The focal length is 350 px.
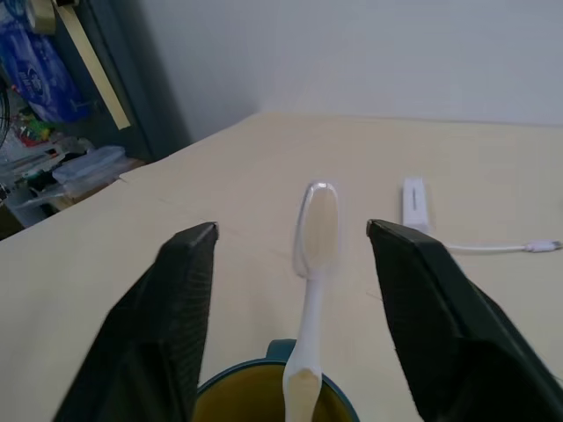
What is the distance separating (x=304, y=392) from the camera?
0.139 metres

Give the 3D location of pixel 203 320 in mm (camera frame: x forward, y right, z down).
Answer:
(80, -17, 25)

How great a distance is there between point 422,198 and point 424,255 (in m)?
0.321

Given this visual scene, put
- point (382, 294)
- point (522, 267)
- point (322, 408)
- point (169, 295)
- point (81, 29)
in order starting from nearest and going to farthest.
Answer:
point (169, 295) → point (382, 294) → point (322, 408) → point (522, 267) → point (81, 29)

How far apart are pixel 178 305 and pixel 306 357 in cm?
10.0

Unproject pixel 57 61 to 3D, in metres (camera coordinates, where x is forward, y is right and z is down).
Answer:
(0.958, -0.612, -0.416)

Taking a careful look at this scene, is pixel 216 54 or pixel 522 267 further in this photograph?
pixel 216 54

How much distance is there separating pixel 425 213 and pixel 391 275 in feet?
0.938

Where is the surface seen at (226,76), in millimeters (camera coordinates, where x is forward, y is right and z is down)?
(912, -133, -355)

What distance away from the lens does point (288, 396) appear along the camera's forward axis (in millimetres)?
140

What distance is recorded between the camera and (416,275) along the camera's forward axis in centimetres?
7.0

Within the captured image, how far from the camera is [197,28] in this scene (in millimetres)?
886

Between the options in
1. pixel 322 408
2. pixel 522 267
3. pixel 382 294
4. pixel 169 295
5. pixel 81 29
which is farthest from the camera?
pixel 81 29

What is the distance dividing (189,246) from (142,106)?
0.961 meters

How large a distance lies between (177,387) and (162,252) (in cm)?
2.7

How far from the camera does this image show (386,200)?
397 mm

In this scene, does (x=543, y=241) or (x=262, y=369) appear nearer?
(x=262, y=369)

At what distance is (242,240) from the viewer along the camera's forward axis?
0.399 meters

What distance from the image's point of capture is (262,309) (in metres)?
0.293

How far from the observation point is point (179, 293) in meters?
0.065

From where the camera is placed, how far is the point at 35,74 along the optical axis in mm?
960

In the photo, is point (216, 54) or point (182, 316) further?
point (216, 54)

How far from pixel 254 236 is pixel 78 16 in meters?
0.808
